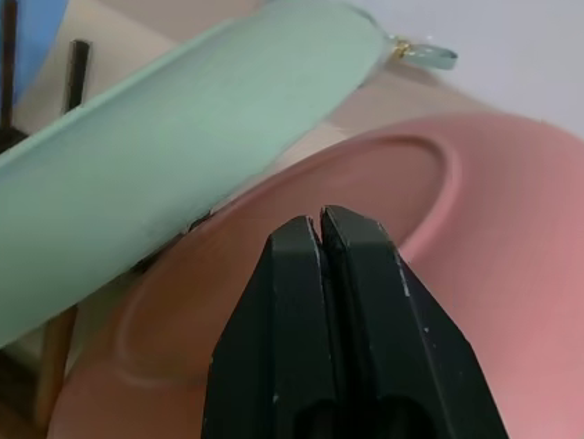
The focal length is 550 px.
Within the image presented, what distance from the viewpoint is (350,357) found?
2.67 inches

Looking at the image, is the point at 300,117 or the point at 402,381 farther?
the point at 300,117

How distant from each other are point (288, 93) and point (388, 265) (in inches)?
2.64

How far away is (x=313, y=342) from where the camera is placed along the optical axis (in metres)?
0.064

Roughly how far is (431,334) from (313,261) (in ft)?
0.061

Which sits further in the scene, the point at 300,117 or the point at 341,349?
the point at 300,117

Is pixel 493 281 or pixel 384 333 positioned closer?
pixel 384 333

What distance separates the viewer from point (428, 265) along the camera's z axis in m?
0.109

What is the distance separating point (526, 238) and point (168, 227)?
0.243ft

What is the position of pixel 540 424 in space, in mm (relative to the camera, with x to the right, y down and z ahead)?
(42, 34, 95)

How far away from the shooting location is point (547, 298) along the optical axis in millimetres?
104

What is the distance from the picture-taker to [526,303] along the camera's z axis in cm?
10.3

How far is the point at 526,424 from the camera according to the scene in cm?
9.4

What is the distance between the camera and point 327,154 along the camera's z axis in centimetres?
21.0

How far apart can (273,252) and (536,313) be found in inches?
2.13

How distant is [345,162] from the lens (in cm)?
19.6

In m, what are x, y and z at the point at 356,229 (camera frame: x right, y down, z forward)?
(0.009, 0.001, 0.084)

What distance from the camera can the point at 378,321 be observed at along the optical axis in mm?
67

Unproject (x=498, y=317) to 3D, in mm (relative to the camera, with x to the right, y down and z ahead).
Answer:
(37, 18, 102)
